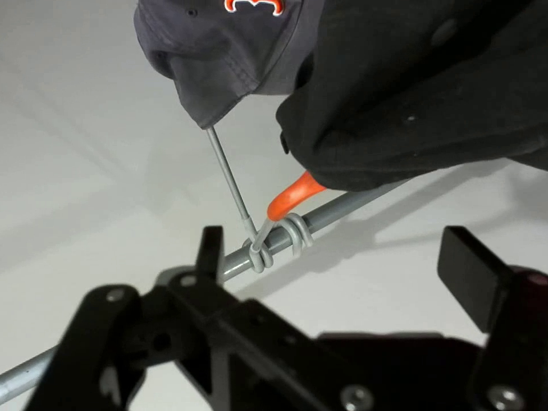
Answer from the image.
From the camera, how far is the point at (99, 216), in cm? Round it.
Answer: 70 centimeters
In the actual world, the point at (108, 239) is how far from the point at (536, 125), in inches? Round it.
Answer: 25 inches
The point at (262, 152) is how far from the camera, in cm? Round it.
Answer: 84 centimeters
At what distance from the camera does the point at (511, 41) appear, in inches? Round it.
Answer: 8 inches
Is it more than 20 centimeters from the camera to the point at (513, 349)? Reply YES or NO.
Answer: NO
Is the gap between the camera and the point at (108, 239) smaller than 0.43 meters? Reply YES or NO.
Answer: NO
